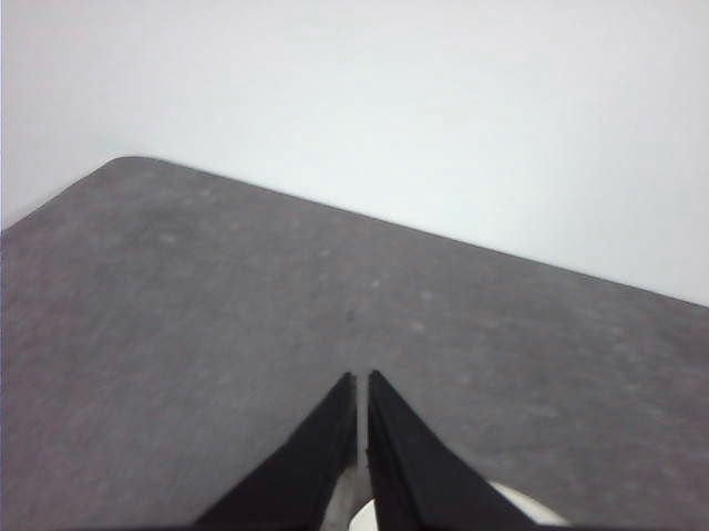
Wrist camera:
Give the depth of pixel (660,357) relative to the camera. 25.3 inches
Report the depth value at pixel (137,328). 16.6 inches
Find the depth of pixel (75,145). 27.5 inches
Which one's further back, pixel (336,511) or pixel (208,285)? Pixel (208,285)
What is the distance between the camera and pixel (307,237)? 25.7 inches
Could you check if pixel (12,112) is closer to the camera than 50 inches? Yes
